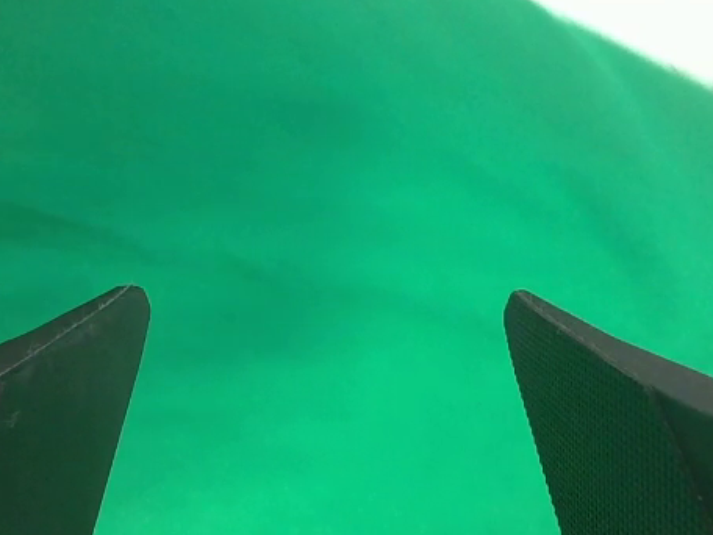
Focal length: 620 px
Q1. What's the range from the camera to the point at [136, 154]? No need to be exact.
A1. The point at [136, 154] sits 0.17 m from the camera.

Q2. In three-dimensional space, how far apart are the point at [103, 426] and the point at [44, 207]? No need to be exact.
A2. distance from the point at [103, 426] to the point at [44, 207] is roughly 0.08 m

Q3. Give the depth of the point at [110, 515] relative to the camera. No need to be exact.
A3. Looking through the camera, the point at [110, 515] is about 0.23 m away.

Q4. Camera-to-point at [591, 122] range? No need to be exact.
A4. The z-distance from the camera to the point at [591, 122] is 0.23 m.

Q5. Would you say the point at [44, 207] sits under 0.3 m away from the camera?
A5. Yes

